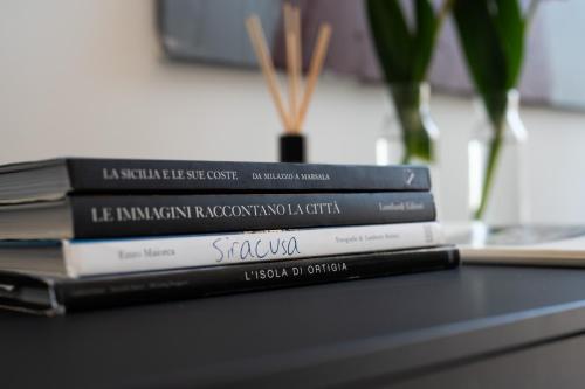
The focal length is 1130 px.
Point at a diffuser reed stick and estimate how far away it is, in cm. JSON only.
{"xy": [291, 67], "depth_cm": 129.3}
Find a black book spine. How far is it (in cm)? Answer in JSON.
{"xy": [247, 278], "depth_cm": 80.1}
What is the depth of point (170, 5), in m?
1.285
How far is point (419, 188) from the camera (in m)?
0.945
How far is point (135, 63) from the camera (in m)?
1.272
